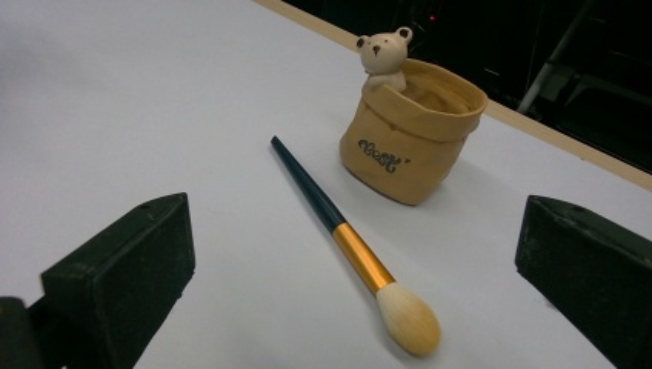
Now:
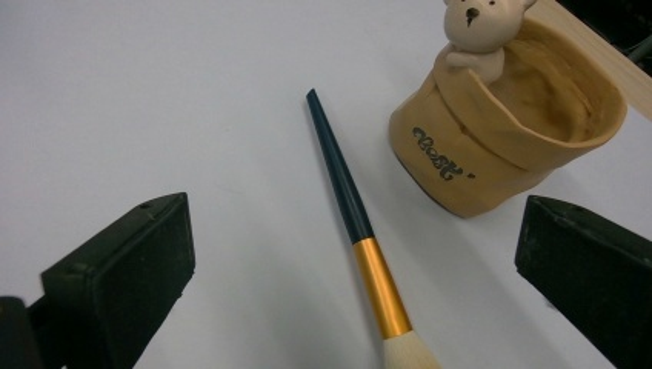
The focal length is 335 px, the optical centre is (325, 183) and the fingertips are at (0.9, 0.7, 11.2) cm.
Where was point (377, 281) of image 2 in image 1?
[358, 251]
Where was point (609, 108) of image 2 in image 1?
[478, 99]
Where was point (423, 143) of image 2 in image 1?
[368, 149]
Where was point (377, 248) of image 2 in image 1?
[352, 229]
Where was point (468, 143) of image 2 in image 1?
[398, 136]
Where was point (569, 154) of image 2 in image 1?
[464, 122]
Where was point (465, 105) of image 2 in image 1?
[388, 108]
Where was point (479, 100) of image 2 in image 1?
[396, 102]
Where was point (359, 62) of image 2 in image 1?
[305, 118]
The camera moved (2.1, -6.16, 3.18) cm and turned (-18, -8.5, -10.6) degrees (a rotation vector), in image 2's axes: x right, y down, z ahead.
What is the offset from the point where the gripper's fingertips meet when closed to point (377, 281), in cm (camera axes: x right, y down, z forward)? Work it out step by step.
In image 1: (358, 251)
Lens distortion: small
With the camera's turn undone = (358, 251) rotated by (18, 8.5, 10.6) degrees = (405, 155)
Disparity in y = 155 - 281 = -126 px
Pixels from centre = 155 - 183 = -28 px
Depth = (focal length · move down - pixels from centre · move ahead) / disparity = (335 · (-6.16) - (-28) · 3.18) / (-126) = (-2063.6 - (-89.04)) / (-126) = -1974.56 / (-126) = 15.7 cm
Right of the camera = (x - centre x) · depth / focal length = (377 - 325) · 15.7 / 335 = 2.4 cm
Down from the camera = (y - centre y) · depth / focal length = (281 - 183) · 15.7 / 335 = 4.6 cm
Offset = (right, down, depth) - fingertips = (2.4, 4.6, 15.7) - (0.9, 0.7, 11.2) = (1.5, 3.9, 4.5) cm
Would the fingertips close on that exact spot? no
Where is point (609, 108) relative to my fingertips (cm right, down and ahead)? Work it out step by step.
In image 1: (478, 99)
Lens distortion: small
With the camera's turn undone = (478, 99) rotated by (18, 8.5, 10.6) degrees = (597, 3)
Disparity in y = 3 - 108 = -105 px
Pixels from centre = 3 - 183 = -180 px
Depth = (focal length · move down - pixels from centre · move ahead) / disparity = (335 · (-6.16) - (-180) · 3.18) / (-105) = (-2063.6 - (-572.4)) / (-105) = -1491.2 / (-105) = 14.2 cm
Right of the camera ≈ 12.2 cm
Down from the camera ≈ -3.2 cm
Offset = (right, down, depth) - fingertips = (12.2, -3.2, 14.2) - (0.9, 0.7, 11.2) = (11.3, -3.9, 3.0) cm
Would the fingertips close on that exact spot? no
